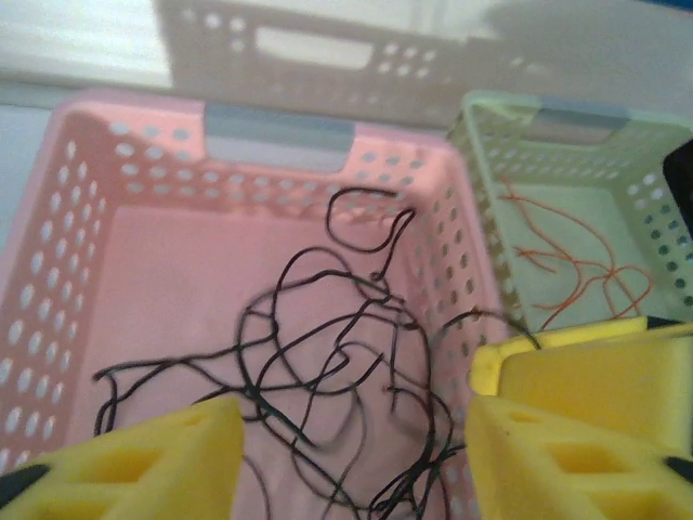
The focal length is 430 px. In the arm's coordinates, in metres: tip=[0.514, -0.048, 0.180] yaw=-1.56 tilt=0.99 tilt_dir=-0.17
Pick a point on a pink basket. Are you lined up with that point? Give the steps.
Pink basket: at (65, 217)
Where the gripper would land if lowered vertically: (276, 466)
Gap right in the picture ≈ -0.111 m
Gap up in the picture ≈ 0.097 m
Picture right, in the arm's axes = (cos(yaw), sin(yaw)) = (cos(-1.56), sin(-1.56)) = (0.011, -1.000)
Picture up, in the arm's axes = (-sin(yaw), cos(yaw)) = (1.000, 0.011)
Move = gap right × picture right + gap up × picture up = -0.111 × (0.011, -1.000) + 0.097 × (1.000, 0.011) = (0.096, 0.112) m
New position = tip + move = (0.514, -0.048) + (0.096, 0.112) = (0.610, 0.064) m
Length of the move = √(0.096² + 0.112²) = 0.148 m
Lined up (within 0.02 m)? 0.148 ≥ 0.02, so no
